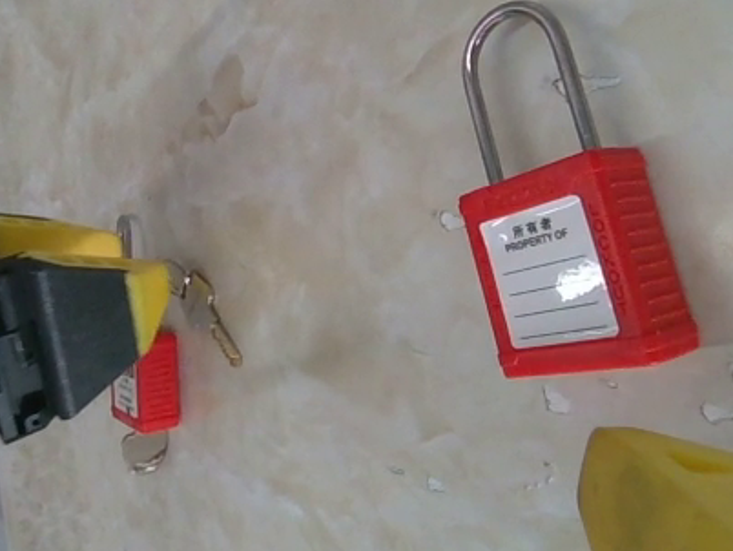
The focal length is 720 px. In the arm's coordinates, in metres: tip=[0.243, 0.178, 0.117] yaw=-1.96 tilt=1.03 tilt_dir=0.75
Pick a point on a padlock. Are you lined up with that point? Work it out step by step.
Padlock: pixel (571, 250)
Going straight down, the gripper lands at: (635, 349)
Error right in the picture ≈ -0.015 m
Error up in the picture ≈ 0.018 m
Picture right, in the arm's axes = (cos(yaw), sin(yaw)) = (cos(-1.96), sin(-1.96)) = (-0.379, -0.925)
Picture up, in the arm's axes = (-sin(yaw), cos(yaw)) = (0.925, -0.379)
Move = error right * picture right + error up * picture up = -0.015 * (-0.379, -0.925) + 0.018 * (0.925, -0.379) = (0.022, 0.007) m
Goal = tip + move = (0.243, 0.178) + (0.022, 0.007) = (0.265, 0.185) m
Length of the move = sqrt(0.022^2 + 0.007^2) = 0.023 m
Lined up (within 0.02 m)? 0.023 >= 0.02, so no
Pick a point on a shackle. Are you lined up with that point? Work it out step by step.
Shackle: pixel (531, 11)
Going straight down, the gripper lands at: (635, 349)
Error right in the picture ≈ -0.036 m
Error up in the picture ≈ 0.072 m
Picture right, in the arm's axes = (cos(yaw), sin(yaw)) = (cos(-1.96), sin(-1.96)) = (-0.379, -0.925)
Picture up, in the arm's axes = (-sin(yaw), cos(yaw)) = (0.925, -0.379)
Move = error right * picture right + error up * picture up = -0.036 * (-0.379, -0.925) + 0.072 * (0.925, -0.379) = (0.080, 0.006) m
Goal = tip + move = (0.243, 0.178) + (0.080, 0.006) = (0.323, 0.184) m
Length of the move = sqrt(0.080^2 + 0.006^2) = 0.080 m
Lined up (within 0.02 m)? 0.080 >= 0.02, so no
